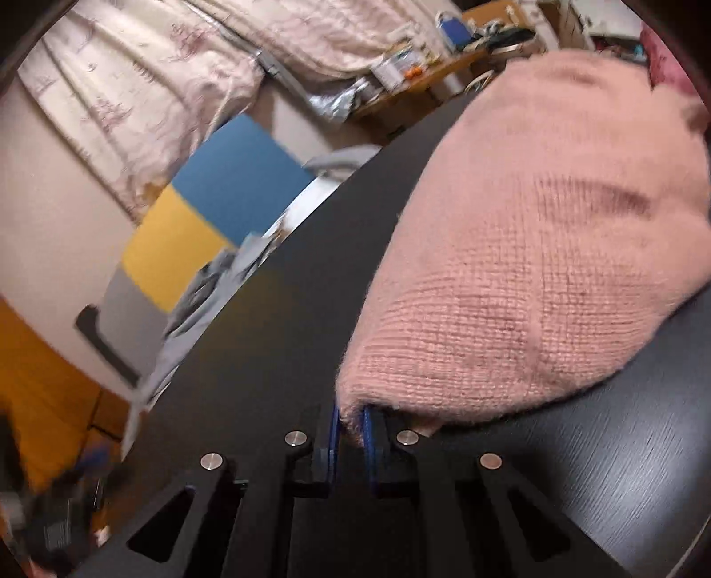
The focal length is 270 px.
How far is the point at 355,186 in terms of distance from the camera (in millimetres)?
380

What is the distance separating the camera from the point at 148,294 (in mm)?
848

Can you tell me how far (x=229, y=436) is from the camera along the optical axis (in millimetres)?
213

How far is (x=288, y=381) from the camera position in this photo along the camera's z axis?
20.7 cm

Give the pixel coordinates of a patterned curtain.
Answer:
[177, 67]

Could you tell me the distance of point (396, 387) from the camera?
92mm

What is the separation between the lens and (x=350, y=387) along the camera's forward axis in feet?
0.33

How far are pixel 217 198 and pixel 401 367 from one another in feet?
3.11

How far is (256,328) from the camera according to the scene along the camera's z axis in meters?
0.30

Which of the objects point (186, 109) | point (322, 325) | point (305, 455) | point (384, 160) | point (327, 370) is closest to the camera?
point (305, 455)

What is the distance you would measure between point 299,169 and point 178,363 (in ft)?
2.51

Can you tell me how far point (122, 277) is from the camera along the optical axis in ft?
2.65

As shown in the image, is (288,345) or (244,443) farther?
(288,345)

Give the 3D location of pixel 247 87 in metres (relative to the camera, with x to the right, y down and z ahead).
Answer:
(-0.393, -0.848, 0.733)

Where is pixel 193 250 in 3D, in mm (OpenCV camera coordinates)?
(-558, -208, 839)

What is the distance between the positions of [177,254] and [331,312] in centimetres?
88.1

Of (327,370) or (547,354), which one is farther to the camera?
(327,370)

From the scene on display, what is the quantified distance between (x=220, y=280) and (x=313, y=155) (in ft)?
2.27
